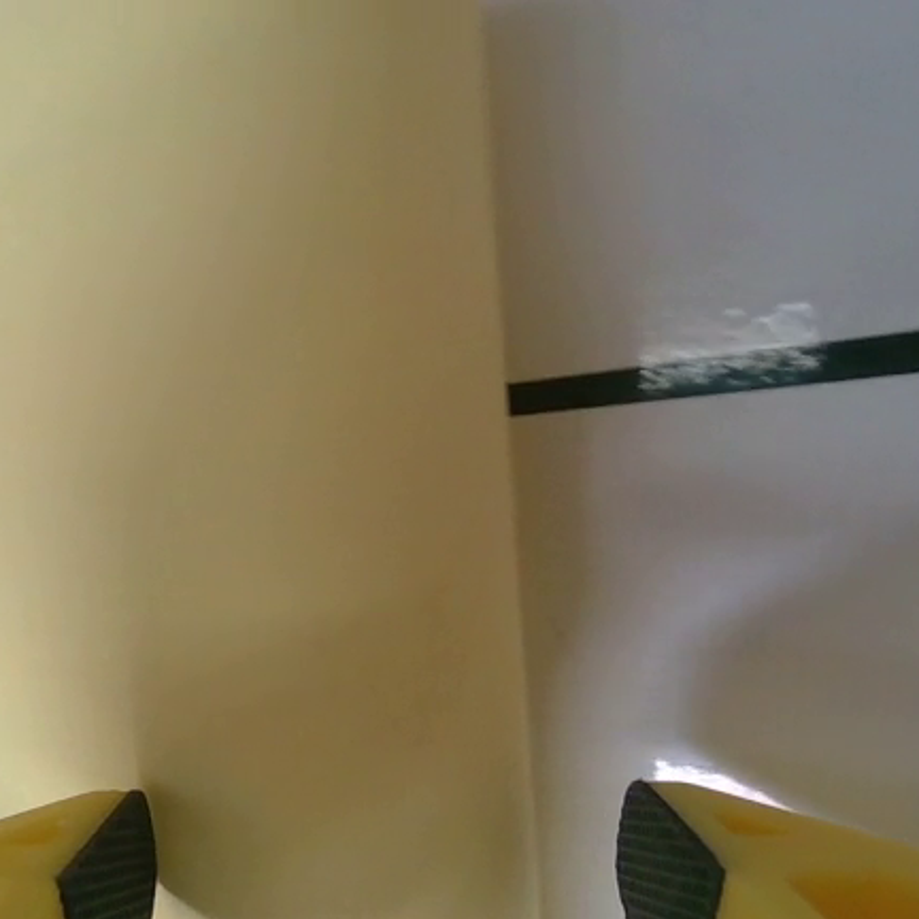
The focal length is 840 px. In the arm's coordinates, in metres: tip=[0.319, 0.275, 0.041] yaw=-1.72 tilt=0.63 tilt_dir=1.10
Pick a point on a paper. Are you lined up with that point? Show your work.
Paper: pixel (179, 426)
Spot straight below the gripper: (385, 829)
Gap right in the picture ≈ -0.020 m
Gap up in the picture ≈ 0.045 m
Picture right, in the arm's axes = (cos(yaw), sin(yaw)) = (cos(-1.72), sin(-1.72)) = (-0.149, -0.989)
Picture up, in the arm's axes = (-sin(yaw), cos(yaw)) = (0.989, -0.149)
Move = gap right * picture right + gap up * picture up = -0.020 * (-0.149, -0.989) + 0.045 * (0.989, -0.149) = (0.047, 0.013) m
Target = tip + move = (0.319, 0.275) + (0.047, 0.013) = (0.366, 0.288) m
Length of the move = sqrt(0.047^2 + 0.013^2) = 0.049 m
Lined up (within 0.02 m)? 0.049 >= 0.02, so no
